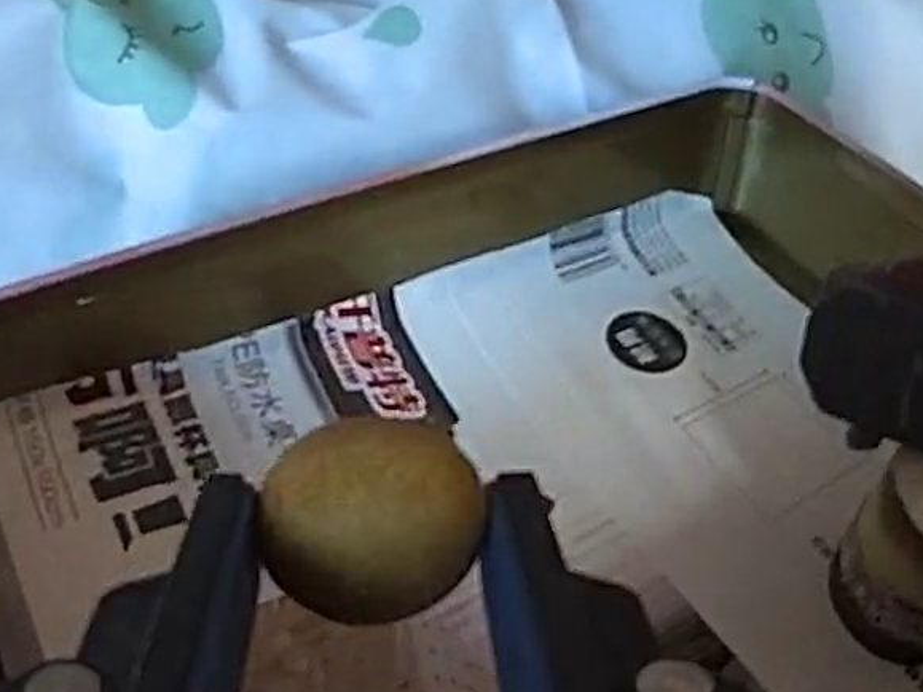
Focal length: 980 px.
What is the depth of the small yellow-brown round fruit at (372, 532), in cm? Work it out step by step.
Real span ≈ 2.5 cm
Endpoints: (372, 415), (372, 625)
Span in the image = 625 - 415 = 210 px
Depth = focal length × real span / span in the image = 980 × 2.5 / 210 = 11.7 cm
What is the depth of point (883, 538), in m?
0.145
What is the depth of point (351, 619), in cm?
10.9
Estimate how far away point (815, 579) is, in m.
0.163
